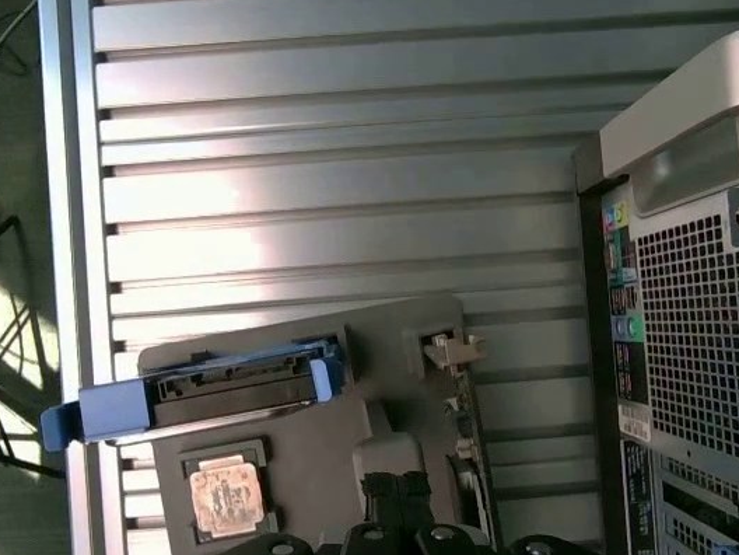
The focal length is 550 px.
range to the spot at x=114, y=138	0.379m
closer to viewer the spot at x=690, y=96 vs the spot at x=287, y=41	The spot at x=690, y=96
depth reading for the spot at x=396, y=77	0.385m
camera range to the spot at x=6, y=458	1.018m
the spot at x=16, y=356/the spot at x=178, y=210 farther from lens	The spot at x=16, y=356
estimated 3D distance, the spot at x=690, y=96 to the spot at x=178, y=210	0.303m
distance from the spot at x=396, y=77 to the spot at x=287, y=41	0.080m
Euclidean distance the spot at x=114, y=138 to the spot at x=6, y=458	0.936m
